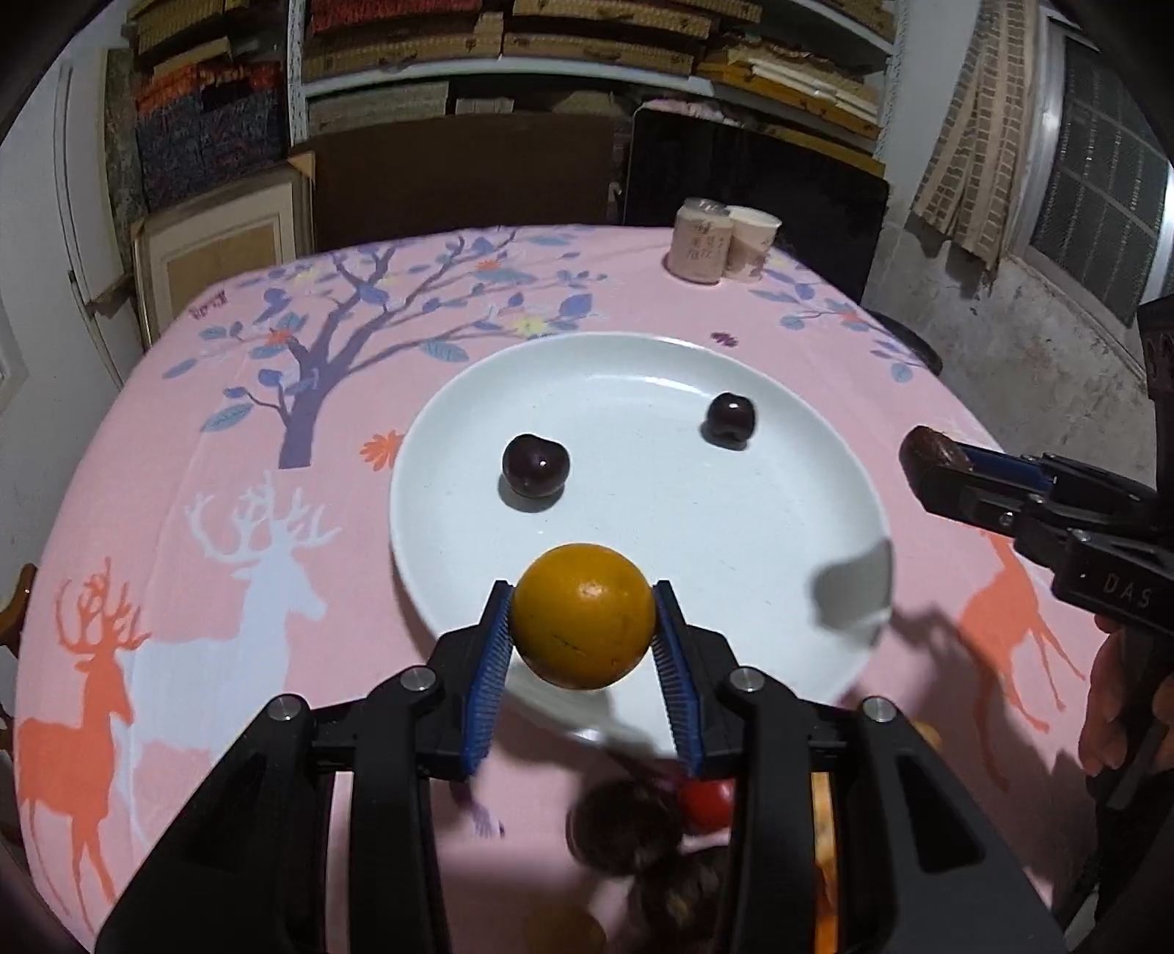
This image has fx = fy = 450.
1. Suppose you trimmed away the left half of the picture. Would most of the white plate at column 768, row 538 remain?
yes
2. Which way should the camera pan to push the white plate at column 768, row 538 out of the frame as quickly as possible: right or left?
left
